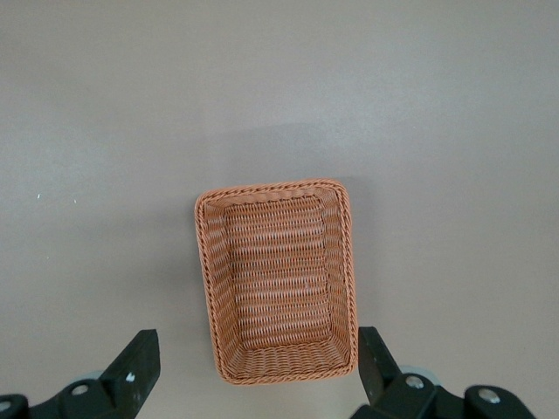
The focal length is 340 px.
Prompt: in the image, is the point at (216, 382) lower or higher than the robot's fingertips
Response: The point at (216, 382) is lower in the image.

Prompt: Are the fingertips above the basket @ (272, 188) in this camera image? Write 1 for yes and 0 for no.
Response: 0.

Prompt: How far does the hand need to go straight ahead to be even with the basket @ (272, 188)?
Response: 37.3 centimetres along the approach axis.

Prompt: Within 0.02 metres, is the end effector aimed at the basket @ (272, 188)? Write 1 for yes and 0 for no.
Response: 0

